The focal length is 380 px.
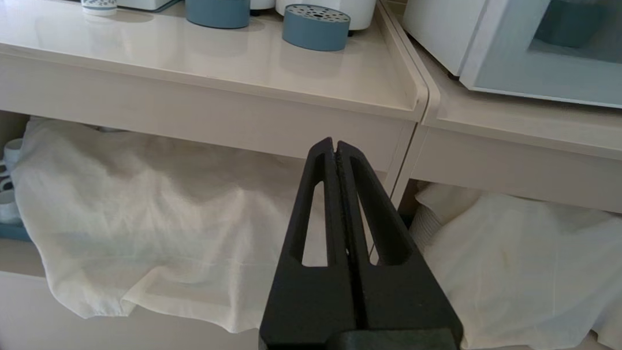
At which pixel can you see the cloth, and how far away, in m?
(152, 216), 0.756 m

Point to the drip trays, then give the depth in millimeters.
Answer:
(316,27), 623 millimeters

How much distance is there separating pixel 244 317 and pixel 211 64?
1.654ft

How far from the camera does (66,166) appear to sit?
0.769 metres

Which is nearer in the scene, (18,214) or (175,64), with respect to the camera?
(175,64)

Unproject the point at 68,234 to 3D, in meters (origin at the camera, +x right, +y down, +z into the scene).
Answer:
(-0.501, 0.123, 0.771)

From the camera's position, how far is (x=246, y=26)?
701 mm

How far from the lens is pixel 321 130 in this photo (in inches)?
20.43

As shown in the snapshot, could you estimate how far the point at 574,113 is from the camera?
591 millimetres

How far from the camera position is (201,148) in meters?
0.789

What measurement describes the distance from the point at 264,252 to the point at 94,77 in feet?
1.448

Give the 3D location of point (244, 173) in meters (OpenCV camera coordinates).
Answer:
(-0.135, -0.004, 0.766)

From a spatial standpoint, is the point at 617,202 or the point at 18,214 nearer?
the point at 617,202

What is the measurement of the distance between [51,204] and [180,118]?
445 millimetres

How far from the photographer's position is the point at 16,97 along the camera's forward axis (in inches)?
20.31

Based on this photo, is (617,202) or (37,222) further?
(37,222)

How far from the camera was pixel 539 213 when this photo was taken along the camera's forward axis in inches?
28.22

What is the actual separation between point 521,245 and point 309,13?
59.7 centimetres

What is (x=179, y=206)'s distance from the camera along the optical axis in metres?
0.745
